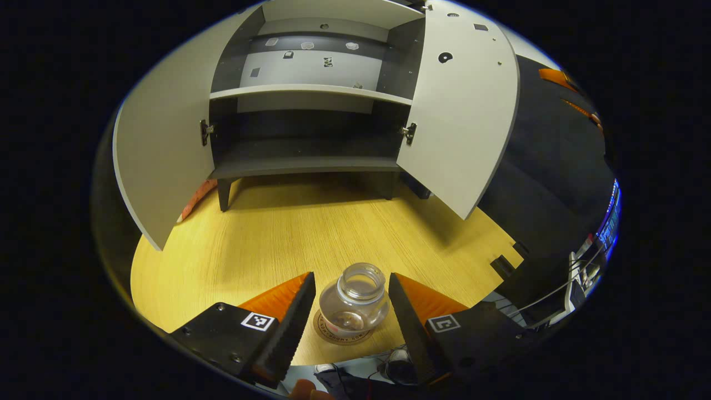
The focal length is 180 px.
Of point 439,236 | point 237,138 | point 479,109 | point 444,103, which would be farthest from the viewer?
point 237,138

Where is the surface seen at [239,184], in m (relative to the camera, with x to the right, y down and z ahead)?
(-0.335, -0.062, 0.431)

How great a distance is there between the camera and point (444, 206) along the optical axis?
1.487ft

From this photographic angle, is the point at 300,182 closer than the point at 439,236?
No

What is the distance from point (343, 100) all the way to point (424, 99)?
307 mm

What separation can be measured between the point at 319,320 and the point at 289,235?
0.19m

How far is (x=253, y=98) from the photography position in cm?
38.7

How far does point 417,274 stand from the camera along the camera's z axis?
266 millimetres

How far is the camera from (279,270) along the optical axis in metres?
0.25

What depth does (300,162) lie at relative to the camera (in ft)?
1.09

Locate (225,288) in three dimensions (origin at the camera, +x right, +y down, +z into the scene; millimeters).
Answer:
(-206, 153, 194)

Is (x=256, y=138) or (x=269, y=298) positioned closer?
(x=269, y=298)

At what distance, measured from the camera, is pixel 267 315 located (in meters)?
0.07

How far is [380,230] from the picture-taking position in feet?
1.15

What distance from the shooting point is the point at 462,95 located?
0.20 m

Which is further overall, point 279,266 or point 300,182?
point 300,182

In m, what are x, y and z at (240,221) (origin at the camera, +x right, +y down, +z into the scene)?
(-0.245, 0.045, 0.321)

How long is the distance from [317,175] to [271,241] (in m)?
0.28

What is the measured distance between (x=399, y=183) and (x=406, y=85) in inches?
13.02

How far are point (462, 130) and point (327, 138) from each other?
397 mm

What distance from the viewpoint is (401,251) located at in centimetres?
30.7

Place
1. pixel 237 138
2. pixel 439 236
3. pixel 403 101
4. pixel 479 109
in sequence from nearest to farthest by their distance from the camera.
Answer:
pixel 479 109 → pixel 403 101 → pixel 439 236 → pixel 237 138

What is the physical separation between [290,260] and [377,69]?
2.289ft
